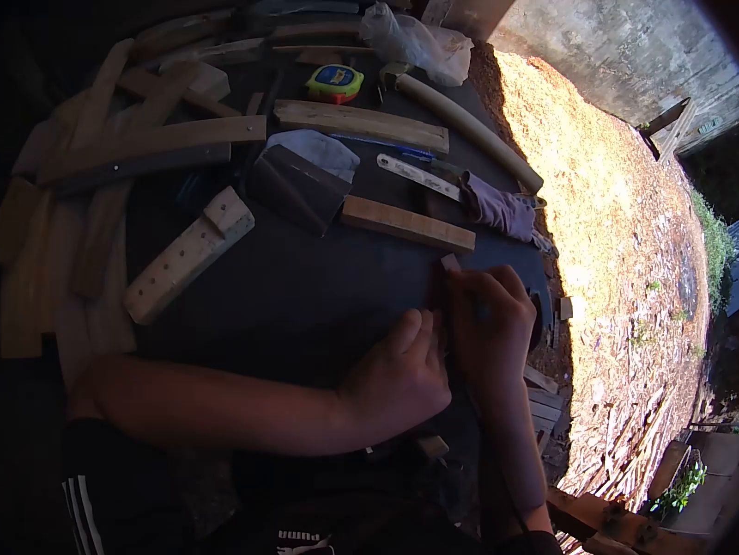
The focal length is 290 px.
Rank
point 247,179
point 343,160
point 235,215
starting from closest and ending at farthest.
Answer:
1. point 235,215
2. point 247,179
3. point 343,160

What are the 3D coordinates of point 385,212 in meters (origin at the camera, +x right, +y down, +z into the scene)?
(0.016, -0.065, 0.280)

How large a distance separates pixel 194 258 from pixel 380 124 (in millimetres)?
259

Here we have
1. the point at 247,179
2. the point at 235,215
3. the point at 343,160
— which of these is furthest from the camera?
the point at 343,160

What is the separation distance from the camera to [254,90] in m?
0.295

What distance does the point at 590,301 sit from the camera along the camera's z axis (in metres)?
1.280

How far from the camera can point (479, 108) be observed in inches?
47.82

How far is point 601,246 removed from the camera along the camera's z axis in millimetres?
1339

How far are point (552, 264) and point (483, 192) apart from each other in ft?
3.889

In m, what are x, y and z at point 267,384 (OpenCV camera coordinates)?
(-0.077, 0.081, 0.195)

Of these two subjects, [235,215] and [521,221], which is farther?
[521,221]

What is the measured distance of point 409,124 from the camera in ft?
1.058

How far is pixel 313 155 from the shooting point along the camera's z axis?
293mm

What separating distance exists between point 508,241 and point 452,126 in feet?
0.593

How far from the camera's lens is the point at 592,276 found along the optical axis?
1.292 metres

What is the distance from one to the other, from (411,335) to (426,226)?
12.7cm

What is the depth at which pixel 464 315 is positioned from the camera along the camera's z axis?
0.849 ft

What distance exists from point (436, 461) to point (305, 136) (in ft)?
1.631

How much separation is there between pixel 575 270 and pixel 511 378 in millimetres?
1439

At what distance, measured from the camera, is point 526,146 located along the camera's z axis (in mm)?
1268

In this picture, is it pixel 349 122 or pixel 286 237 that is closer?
pixel 286 237

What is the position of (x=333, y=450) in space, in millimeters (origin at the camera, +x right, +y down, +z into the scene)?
(-28, 137, 194)
